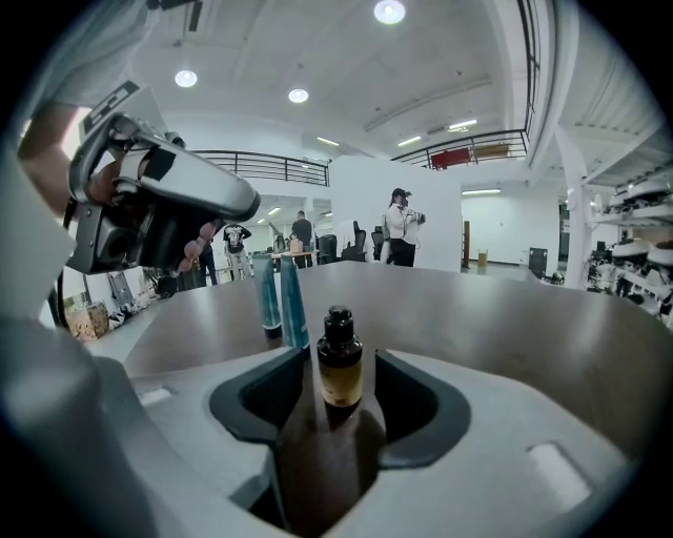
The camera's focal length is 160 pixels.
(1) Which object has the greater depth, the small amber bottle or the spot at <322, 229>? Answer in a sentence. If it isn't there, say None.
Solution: Of the small amber bottle and the spot at <322, 229>, the one with the larger depth is the spot at <322, 229>.
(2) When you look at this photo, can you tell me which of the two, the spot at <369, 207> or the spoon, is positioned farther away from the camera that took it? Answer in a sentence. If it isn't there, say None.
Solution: None
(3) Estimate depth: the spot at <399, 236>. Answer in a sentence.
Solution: The spot at <399, 236> is at a depth of 6.5 feet.
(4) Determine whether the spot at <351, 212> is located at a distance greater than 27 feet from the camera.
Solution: No.
